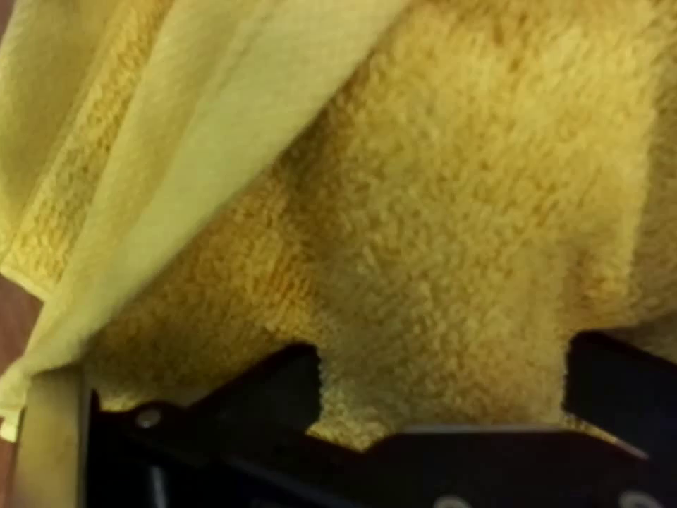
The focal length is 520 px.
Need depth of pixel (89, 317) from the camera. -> 11.5 centimetres
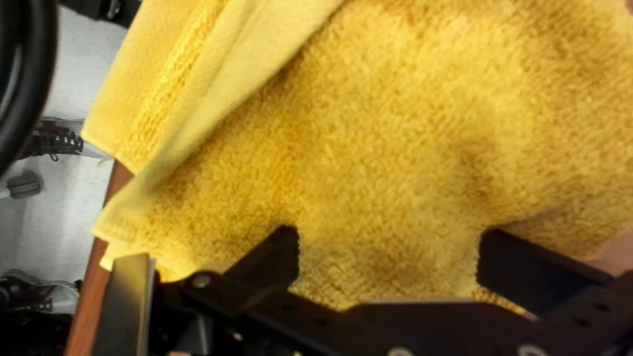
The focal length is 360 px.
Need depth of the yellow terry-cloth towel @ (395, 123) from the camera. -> 12.2 centimetres
